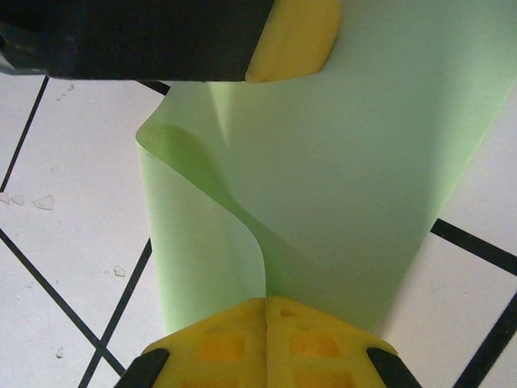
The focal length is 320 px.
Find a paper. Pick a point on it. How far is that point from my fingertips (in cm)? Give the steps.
Where the fingertips would meet: pixel (265, 315), depth ≈ 9.3 cm
Paper: pixel (318, 178), depth ≈ 9.3 cm
Ahead = object depth − fingertip depth = 9.3 − 9.3 = 0.0 cm
Right of the fingertips ≈ 1.5 cm
Down from the fingertips ≈ -4.0 cm
Straight-line distance = √(ahead² + right² + down²) = √(0.0² + 1.5² + (-4.0)²) = 4.3 cm
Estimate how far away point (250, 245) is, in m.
0.100
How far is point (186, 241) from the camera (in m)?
0.111
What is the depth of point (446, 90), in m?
0.081
